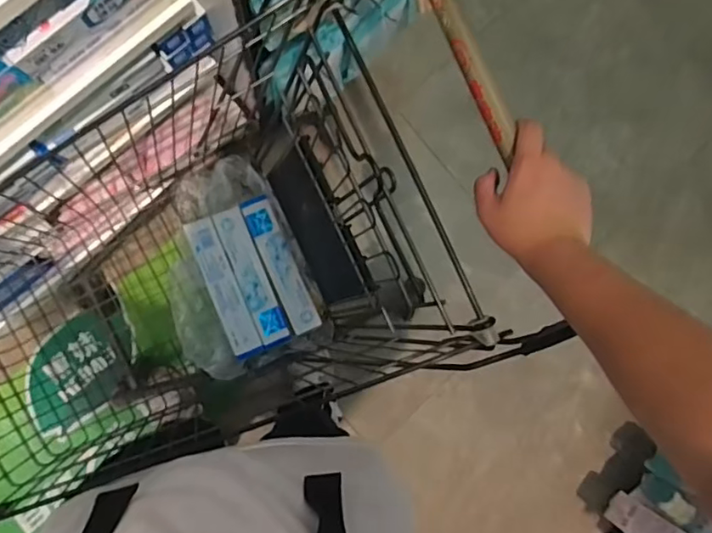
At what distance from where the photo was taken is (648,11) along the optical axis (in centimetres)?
151.0

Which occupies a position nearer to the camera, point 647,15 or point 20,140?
point 20,140

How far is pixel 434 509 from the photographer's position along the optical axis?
1.434 metres

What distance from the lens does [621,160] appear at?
152.7 centimetres

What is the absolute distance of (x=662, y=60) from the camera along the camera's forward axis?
147.0 centimetres

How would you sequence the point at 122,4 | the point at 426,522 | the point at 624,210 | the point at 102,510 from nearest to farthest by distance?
the point at 102,510, the point at 122,4, the point at 426,522, the point at 624,210

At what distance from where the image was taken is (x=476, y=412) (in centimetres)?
144.4

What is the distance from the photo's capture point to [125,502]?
1.441 feet

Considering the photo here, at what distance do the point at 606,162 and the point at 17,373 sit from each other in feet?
4.691

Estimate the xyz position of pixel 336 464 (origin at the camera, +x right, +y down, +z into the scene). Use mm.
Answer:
(-19, 196, 563)

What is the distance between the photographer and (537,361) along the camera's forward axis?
1429 mm

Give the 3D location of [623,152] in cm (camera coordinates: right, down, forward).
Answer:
(71.1, -30.4, 152.0)

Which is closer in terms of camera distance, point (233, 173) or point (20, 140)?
point (20, 140)

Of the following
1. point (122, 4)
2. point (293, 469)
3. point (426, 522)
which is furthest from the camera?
point (426, 522)

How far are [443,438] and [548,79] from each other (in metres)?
0.965

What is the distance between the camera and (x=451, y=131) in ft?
4.818

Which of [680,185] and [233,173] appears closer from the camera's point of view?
[233,173]

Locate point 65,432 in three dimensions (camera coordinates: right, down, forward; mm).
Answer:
(-458, 262, 902)

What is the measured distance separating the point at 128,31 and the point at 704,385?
29.81 inches

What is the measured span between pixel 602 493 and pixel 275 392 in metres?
0.919

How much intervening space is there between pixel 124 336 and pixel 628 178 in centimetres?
133.9

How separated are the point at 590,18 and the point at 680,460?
4.456 feet

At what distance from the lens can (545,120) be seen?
59.61 inches
